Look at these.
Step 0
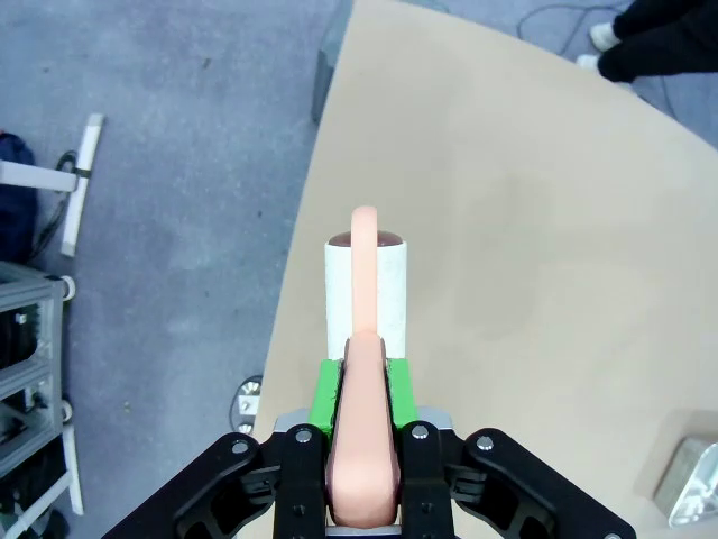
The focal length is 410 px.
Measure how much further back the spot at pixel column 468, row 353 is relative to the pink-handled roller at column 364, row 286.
Depth-wise, the spot at pixel column 468, row 353 exceeds the pink-handled roller at column 364, row 286 by 18.8 centimeters.

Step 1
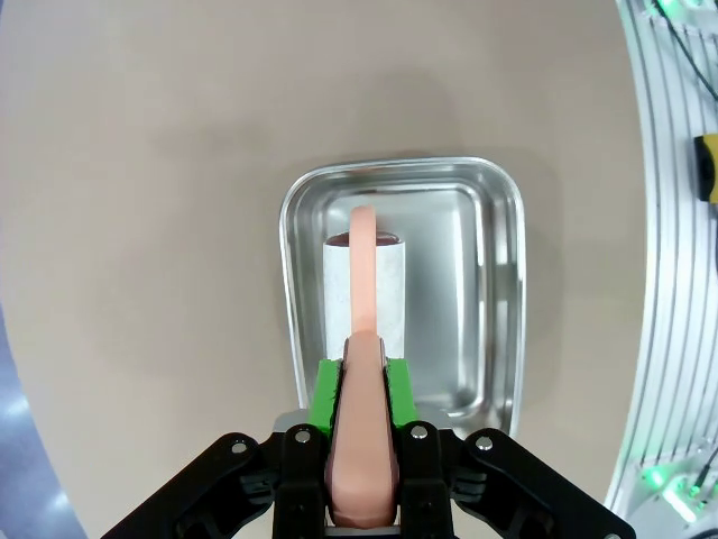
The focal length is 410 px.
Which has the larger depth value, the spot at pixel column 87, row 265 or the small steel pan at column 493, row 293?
For the spot at pixel column 87, row 265 versus the small steel pan at column 493, row 293, the deeper object is the spot at pixel column 87, row 265.

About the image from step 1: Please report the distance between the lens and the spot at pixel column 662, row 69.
The estimated depth of the spot at pixel column 662, row 69 from the camera is 34.2 centimeters.

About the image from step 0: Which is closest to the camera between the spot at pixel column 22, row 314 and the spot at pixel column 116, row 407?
In the comparison between the spot at pixel column 22, row 314 and the spot at pixel column 116, row 407, the closer to the camera is the spot at pixel column 22, row 314.

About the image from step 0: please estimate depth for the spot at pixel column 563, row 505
From the lens, the spot at pixel column 563, row 505 is about 7.7 centimeters away.

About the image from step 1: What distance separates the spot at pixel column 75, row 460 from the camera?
The z-distance from the camera to the spot at pixel column 75, row 460 is 33.7 centimeters.

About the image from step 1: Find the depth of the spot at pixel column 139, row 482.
The z-distance from the camera to the spot at pixel column 139, row 482 is 32.9 centimeters.

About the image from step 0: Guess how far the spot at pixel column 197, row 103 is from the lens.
Along the camera's viewing axis, the spot at pixel column 197, row 103 is 117.4 centimeters out.

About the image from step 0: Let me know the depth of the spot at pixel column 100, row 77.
The estimated depth of the spot at pixel column 100, row 77 from the camera is 114.2 centimeters.

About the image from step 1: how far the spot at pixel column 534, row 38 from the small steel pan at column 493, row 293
The distance from the spot at pixel column 534, row 38 to the small steel pan at column 493, row 293 is 17.9 centimeters.

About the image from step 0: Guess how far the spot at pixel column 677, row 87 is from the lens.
The range from the camera to the spot at pixel column 677, row 87 is 119.7 centimeters.

